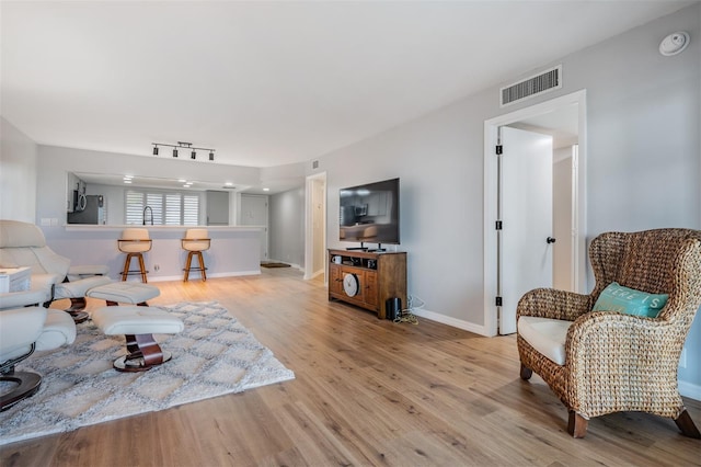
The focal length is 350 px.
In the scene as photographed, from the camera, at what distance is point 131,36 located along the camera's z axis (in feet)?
7.80

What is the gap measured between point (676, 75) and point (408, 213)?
100 inches

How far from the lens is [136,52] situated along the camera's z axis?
102 inches

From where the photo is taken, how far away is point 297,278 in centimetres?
686

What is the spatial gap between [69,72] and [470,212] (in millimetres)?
3791

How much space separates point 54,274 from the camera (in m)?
3.60

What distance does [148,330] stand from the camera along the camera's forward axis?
2.27 meters

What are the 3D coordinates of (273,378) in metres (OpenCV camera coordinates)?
(-0.50, 0.95, 2.26)

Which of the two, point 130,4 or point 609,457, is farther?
point 130,4

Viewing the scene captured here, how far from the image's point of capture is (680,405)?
66.6 inches

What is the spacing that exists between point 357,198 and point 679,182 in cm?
316

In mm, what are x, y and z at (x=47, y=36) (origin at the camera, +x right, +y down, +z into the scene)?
(-2096, -1361, 2389)

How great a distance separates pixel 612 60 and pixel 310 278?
18.2 ft

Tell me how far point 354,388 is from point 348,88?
2.57 meters

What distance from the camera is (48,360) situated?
255cm

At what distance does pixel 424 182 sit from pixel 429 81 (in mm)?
1163

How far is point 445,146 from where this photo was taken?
3.69 meters

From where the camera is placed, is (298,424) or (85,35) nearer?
(298,424)

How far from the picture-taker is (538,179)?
3.51 metres

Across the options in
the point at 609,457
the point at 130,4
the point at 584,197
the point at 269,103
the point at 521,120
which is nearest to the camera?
the point at 609,457

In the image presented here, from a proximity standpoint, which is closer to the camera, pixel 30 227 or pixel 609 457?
pixel 609 457

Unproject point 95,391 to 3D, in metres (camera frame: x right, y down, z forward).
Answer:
(-1.51, 0.94, 2.05)

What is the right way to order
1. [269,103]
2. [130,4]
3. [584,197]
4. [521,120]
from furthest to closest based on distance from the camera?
[269,103]
[521,120]
[584,197]
[130,4]
